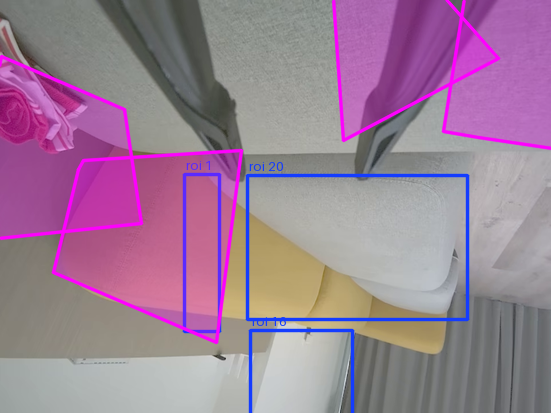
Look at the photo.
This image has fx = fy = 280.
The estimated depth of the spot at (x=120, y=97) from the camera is 35 cm.
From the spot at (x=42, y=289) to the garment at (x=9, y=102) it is 63 cm.
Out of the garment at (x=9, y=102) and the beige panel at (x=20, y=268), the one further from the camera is the beige panel.
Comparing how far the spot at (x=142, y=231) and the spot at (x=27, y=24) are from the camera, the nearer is the spot at (x=27, y=24).
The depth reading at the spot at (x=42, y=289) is 77 cm.
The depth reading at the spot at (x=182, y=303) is 82 cm.
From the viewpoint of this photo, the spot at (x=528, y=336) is 244 cm away.
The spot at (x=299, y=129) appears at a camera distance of 31 cm.
